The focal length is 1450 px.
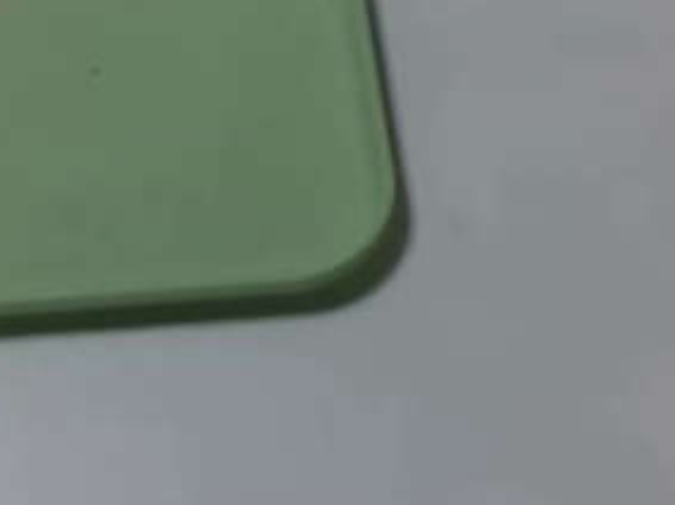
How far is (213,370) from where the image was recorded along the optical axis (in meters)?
0.392

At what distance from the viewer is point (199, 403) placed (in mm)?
386

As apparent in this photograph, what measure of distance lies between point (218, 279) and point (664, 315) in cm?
12.3

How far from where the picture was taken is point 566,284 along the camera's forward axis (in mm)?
410

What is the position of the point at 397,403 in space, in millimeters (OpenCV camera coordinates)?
(16, 40, 389)

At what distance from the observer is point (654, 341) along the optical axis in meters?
0.402

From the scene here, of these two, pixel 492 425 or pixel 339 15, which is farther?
pixel 339 15

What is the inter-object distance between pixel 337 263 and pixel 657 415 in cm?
9.3

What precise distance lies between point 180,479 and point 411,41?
0.526ft

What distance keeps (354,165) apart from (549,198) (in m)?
0.057

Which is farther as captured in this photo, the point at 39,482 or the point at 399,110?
the point at 399,110

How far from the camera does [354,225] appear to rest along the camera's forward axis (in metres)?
0.413

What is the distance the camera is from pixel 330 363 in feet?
1.293

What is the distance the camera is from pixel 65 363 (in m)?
0.391

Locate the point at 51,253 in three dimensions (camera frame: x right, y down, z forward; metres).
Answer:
(-0.081, 0.000, 0.405)

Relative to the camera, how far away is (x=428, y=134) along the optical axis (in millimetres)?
435

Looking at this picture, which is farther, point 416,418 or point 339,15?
point 339,15

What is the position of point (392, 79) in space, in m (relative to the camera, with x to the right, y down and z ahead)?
(0.017, -0.053, 0.445)

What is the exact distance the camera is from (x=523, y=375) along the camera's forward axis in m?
0.395

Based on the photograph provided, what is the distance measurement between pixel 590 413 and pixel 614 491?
0.072ft

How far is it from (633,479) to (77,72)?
200 mm
